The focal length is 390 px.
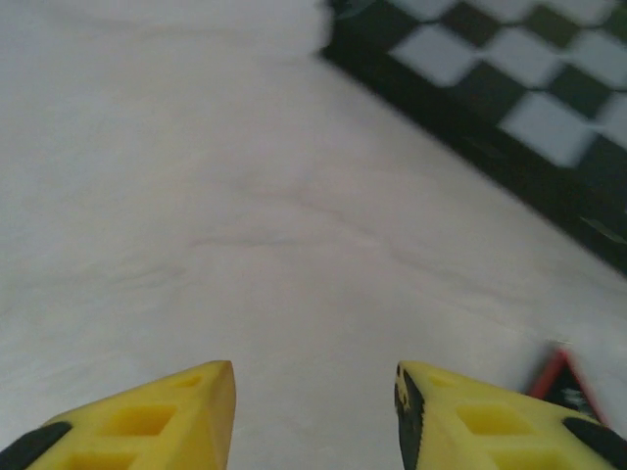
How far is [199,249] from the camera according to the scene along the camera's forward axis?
21.6 cm

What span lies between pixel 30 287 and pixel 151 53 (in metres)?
0.177

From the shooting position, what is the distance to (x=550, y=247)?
23.4cm

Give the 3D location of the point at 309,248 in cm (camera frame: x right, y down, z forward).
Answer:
(0.0, 0.7, 22.2)

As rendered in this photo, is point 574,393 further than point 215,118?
No

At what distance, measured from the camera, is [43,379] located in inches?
7.20

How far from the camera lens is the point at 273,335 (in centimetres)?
20.0

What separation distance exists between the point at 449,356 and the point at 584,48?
0.220 m

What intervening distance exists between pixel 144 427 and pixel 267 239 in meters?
0.153

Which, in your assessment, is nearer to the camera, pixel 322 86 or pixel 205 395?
pixel 205 395

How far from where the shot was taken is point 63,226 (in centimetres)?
21.5

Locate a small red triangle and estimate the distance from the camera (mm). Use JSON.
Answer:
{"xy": [558, 377], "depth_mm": 194}

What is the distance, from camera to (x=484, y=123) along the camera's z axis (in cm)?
22.1

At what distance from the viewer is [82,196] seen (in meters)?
0.224

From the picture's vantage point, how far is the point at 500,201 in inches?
9.63

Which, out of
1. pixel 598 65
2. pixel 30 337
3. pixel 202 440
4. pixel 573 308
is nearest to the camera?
pixel 202 440

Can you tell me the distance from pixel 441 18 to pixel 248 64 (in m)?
0.134

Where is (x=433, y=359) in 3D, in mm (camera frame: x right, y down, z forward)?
(65, 65, 201)
